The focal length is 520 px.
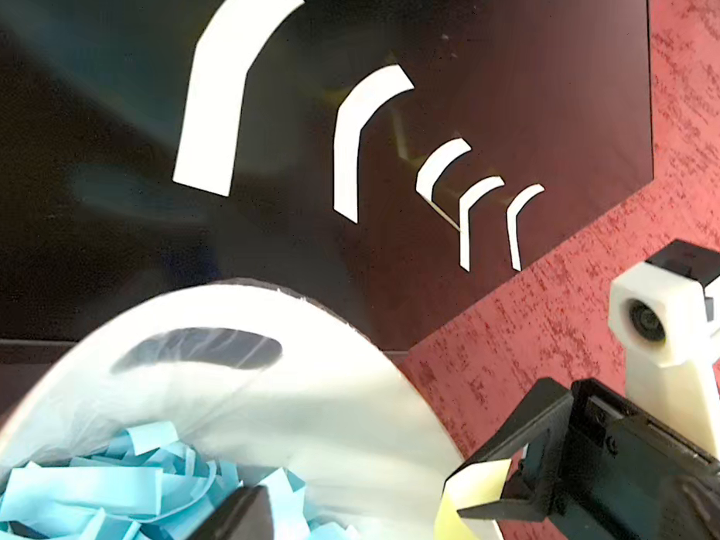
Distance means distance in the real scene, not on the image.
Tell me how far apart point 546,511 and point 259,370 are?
0.17m

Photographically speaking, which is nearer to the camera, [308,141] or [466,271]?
[308,141]

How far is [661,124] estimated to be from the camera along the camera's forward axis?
0.77m

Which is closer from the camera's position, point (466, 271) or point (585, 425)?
point (585, 425)

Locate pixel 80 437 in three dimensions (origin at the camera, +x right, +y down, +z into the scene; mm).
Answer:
(-123, 70, 281)

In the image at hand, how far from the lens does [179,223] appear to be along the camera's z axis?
263 millimetres

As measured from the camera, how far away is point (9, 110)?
183 mm

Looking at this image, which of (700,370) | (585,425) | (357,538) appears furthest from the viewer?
(357,538)

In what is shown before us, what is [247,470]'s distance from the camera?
1.097ft

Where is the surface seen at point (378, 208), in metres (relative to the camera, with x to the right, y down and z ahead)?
(0.014, -0.036, 0.322)

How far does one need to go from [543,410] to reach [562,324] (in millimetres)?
640

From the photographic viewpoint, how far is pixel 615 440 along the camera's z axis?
0.24 metres

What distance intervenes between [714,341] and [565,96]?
0.17 metres

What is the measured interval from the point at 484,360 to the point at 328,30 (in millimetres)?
791

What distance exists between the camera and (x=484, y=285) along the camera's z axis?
21.83 inches

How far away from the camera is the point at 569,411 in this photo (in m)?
0.26

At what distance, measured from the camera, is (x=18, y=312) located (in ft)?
0.89

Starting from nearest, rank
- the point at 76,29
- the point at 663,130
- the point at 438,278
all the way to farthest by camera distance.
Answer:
the point at 76,29 < the point at 438,278 < the point at 663,130

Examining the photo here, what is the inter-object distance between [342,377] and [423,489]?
74 millimetres

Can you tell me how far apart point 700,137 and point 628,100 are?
0.54 meters

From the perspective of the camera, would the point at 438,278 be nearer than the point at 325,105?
No

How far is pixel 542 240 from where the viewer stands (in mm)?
516

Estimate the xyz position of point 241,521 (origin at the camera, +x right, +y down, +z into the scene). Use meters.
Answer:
(-0.017, 0.037, 0.094)
